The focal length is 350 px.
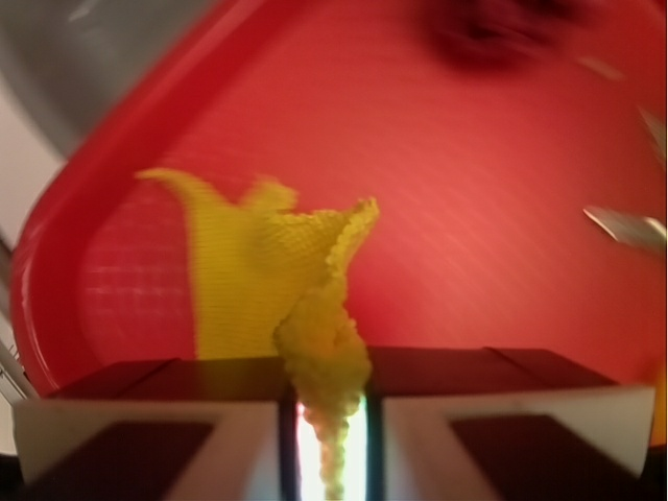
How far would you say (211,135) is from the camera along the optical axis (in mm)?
124

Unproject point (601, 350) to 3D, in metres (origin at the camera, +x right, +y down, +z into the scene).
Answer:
(0.103, 0.034, 0.117)

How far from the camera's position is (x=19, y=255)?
10.8cm

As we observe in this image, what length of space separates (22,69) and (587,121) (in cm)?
24.1

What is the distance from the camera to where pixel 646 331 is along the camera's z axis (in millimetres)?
115

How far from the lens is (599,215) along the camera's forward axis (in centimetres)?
11.6

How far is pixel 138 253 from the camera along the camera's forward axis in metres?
0.125

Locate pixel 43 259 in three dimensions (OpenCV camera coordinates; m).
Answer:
(-0.093, 0.001, 0.111)

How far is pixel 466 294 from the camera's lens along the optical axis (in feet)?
0.394

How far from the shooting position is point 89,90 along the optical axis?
0.475 ft

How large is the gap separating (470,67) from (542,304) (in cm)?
8.8

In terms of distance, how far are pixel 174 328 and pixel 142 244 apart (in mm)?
33

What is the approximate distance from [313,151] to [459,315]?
78 mm

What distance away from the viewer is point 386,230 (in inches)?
4.78

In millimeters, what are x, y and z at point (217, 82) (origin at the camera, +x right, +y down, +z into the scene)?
(-35, -60, 118)

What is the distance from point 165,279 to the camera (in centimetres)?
12.4

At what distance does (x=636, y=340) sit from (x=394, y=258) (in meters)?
0.096

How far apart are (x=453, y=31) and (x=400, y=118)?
0.123 feet
